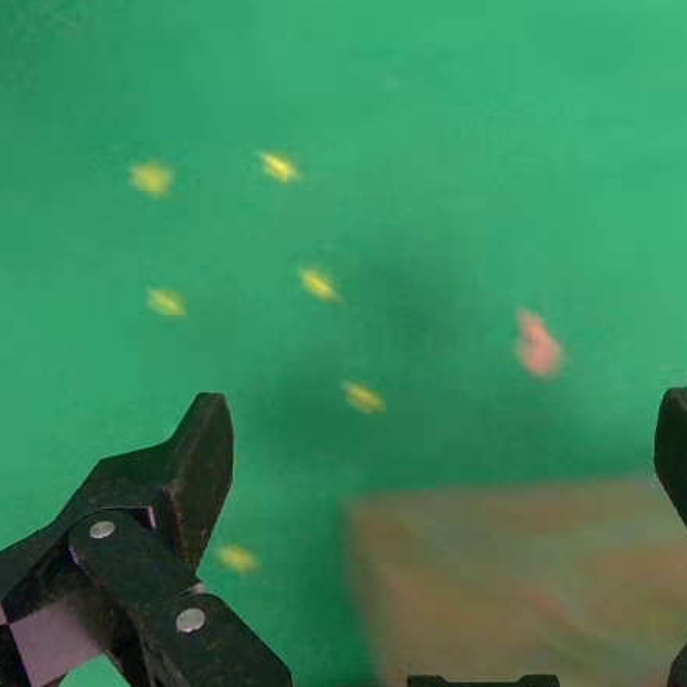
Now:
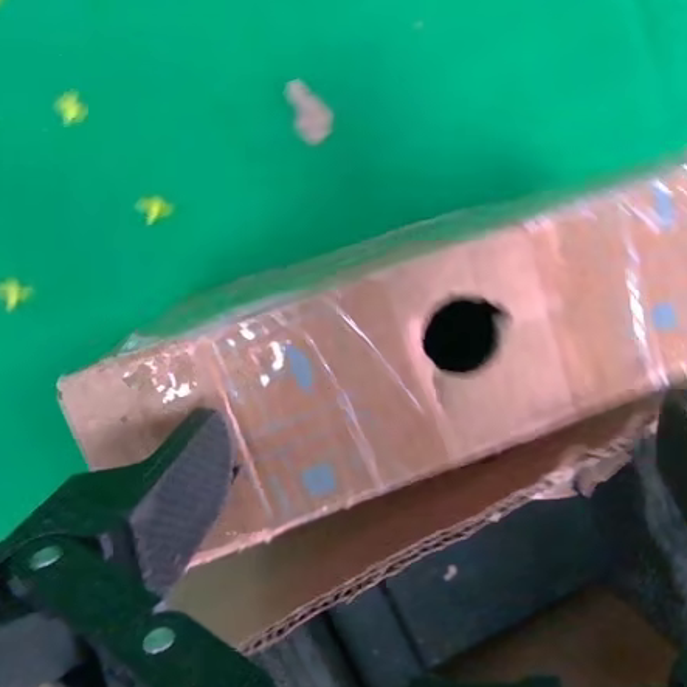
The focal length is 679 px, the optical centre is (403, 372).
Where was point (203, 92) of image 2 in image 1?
[444, 301]
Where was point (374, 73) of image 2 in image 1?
[607, 325]
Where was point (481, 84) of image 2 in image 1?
out of view
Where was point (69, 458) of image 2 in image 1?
hidden
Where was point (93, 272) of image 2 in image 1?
[283, 438]
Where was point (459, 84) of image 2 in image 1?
[685, 356]
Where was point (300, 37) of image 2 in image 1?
[547, 276]
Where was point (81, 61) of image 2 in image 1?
[344, 246]
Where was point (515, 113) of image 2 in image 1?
out of view
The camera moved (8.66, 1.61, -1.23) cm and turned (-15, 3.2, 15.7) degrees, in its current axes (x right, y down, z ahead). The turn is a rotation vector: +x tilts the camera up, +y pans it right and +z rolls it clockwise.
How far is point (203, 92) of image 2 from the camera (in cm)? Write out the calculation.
Match in image 1: (444, 301)
Lens distortion: small
Without the rotation = (444, 301) rotated by (15, -3.2, -15.7) degrees = (360, 110)
Shift in x = 360 - 203 = 157 px
Pixels from centre = 360 - 403 = -43 px
Depth = (focal length · move right - pixels from centre · move ahead) / shift = (679 · 8.66 - (-43) · (-1.23)) / 157 = (5880.14 - 52.89) / 157 = 5827.25 / 157 = 37.1 cm
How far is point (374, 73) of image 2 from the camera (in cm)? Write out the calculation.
Match in image 1: (607, 325)
Lens distortion: small
Without the rotation = (607, 325) rotated by (15, -3.2, -15.7) degrees = (532, 91)
Shift in x = 532 - 374 = 158 px
Pixels from centre = 532 - 403 = 129 px
Depth = (focal length · move right - pixels from centre · move ahead) / shift = (679 · 8.66 - 129 · (-1.23)) / 158 = (5880.14 - (-158.67)) / 158 = 6038.81 / 158 = 38.2 cm
